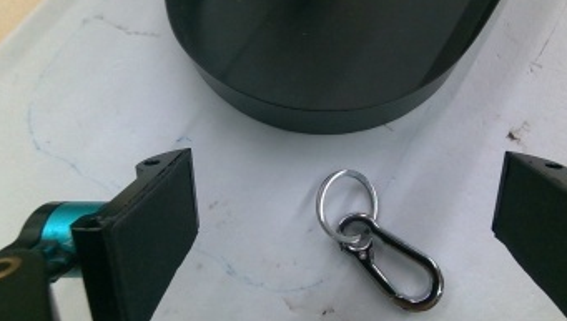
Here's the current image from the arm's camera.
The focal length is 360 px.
(1) How far is the point at (374,77) from the key clip @ (379,240)? Reply in plain English.
Solution: Estimated: 8 centimetres.
(2) How far does the key clip @ (379,240) lie from the point of view of this shot? Reply in plain English.
Solution: Looks like 15 centimetres.
(3) Could you work out the distance between the point at (265,308) and the point at (546,218)? Reply in plain English.
Solution: 11 centimetres or so.
(4) Roughly how far is the point at (423,29) from the point at (541,35) in the actual scene? Reply in plain English.
Solution: About 6 centimetres.
(5) So how far away from us is the point at (546,218) in this picture? Reply in plain English.
Solution: Close to 8 centimetres.
(6) What's nearer the camera in this picture, the point at (423,29) or the point at (265,308)? Reply in plain English.
Solution: The nearer one is the point at (265,308).
(7) depth of the point at (374,77)
Reply in plain English.
Solution: Looks like 17 centimetres.
(8) Tell me how far into the scene the point at (275,202) sits, measured from the camera. Reply in plain English.
Solution: 16 centimetres.
